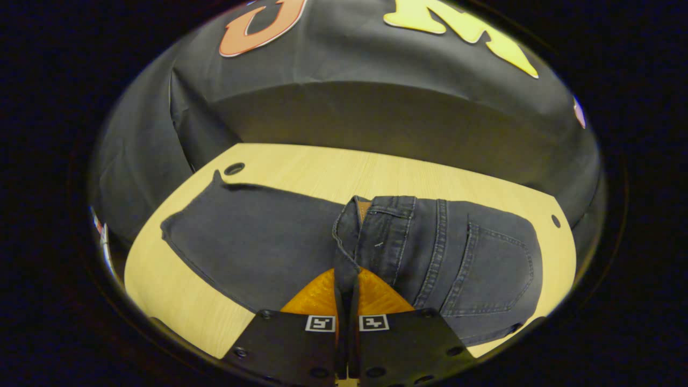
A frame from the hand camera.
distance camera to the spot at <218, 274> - 15.0 cm
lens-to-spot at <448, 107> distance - 23.9 cm
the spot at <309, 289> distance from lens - 10.1 cm
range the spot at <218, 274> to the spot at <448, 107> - 47.2 cm
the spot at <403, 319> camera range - 6.1 cm
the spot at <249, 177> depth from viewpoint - 31.9 cm
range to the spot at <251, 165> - 35.5 cm
